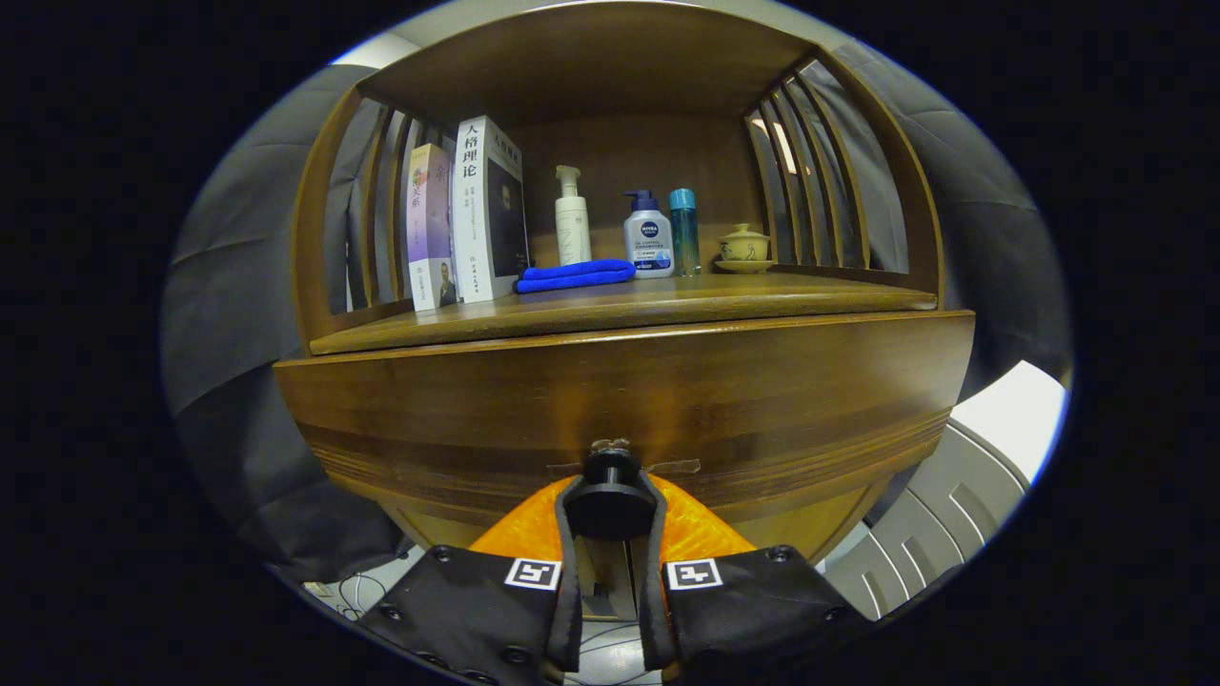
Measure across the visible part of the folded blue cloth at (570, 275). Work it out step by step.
Real size ≈ 13.4 cm
Edges: (518, 282), (635, 268)
Apparent size = √((635 - 518)² + (282 - 268)²) = 118 px
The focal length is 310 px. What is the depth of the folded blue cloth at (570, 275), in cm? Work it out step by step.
Distance from the camera = focal length · real size / apparent size = 310 · 13.4 / 118 = 35.2 cm
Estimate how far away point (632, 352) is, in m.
0.12
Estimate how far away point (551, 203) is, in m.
0.45
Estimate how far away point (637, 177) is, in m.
0.44
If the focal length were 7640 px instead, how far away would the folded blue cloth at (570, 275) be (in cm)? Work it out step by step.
Distance from the camera = focal length · real size / apparent size = 7640 · 13.4 / 118 = 867.6 cm
